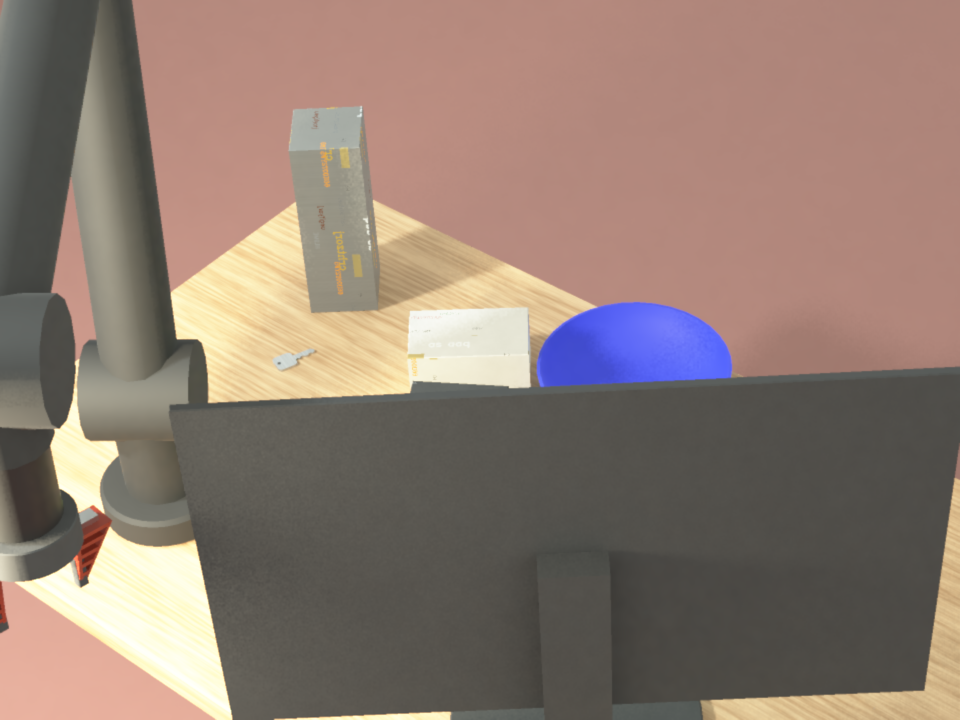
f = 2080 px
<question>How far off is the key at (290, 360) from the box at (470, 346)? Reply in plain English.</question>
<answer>Close to 0.21 m.</answer>
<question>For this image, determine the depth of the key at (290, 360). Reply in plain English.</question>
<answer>Roughly 2.19 m from the viewpoint.</answer>
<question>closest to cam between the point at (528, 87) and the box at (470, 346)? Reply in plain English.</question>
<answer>The box at (470, 346) is closest.</answer>
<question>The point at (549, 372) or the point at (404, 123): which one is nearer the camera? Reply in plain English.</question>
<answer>The point at (549, 372), by the look of it.</answer>
